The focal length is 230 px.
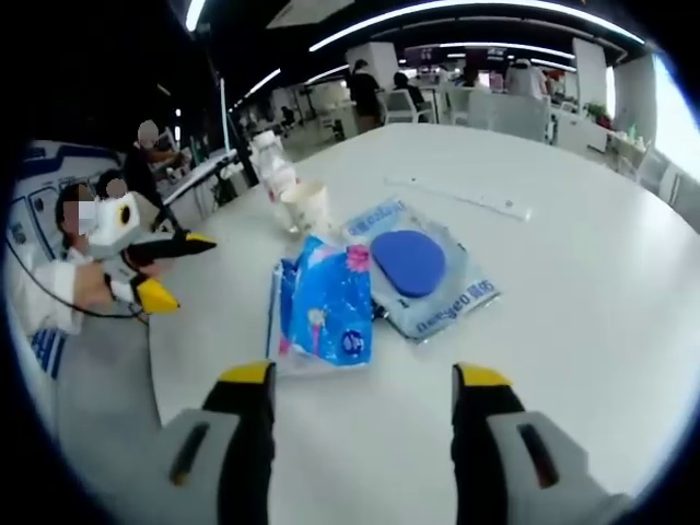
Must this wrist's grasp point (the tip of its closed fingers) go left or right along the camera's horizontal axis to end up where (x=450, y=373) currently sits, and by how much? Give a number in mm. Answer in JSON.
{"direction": "right", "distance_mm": 64}

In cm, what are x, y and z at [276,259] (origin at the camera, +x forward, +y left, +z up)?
(34.0, 13.1, 0.9)

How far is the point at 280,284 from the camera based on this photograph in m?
0.24

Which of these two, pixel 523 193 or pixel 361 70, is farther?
pixel 361 70

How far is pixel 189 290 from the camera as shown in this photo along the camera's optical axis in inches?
13.43

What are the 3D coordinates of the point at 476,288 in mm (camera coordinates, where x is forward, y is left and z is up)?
(200, -111, -22)

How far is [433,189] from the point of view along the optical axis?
1.283 ft

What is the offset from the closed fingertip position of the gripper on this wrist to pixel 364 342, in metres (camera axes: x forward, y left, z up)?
(0.045, 0.008, -0.005)

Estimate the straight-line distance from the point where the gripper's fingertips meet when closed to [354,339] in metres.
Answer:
0.05

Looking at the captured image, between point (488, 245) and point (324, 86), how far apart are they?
5603 mm

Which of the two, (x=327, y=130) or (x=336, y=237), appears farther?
(x=327, y=130)

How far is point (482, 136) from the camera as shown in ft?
2.07

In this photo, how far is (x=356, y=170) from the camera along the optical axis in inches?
21.44

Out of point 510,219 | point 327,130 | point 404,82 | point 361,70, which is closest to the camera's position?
point 510,219

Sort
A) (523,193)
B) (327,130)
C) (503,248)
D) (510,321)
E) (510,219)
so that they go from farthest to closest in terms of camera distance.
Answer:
(327,130) → (523,193) → (510,219) → (503,248) → (510,321)

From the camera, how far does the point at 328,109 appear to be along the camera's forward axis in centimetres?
382.6

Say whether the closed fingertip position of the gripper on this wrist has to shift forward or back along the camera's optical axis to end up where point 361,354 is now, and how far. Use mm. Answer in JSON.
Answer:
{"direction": "forward", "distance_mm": 38}

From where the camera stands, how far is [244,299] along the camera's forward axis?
29.0cm

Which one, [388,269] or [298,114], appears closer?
[388,269]

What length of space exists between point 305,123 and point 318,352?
19.139 feet

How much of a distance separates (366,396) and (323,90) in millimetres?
5729

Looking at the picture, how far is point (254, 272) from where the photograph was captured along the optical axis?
0.33 metres

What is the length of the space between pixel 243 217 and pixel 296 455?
1.711ft

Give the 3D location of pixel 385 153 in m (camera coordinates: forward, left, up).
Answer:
(0.606, -0.073, 0.323)

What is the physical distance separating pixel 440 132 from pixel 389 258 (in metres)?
0.71

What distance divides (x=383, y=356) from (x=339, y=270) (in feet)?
0.31

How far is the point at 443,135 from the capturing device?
68.3cm
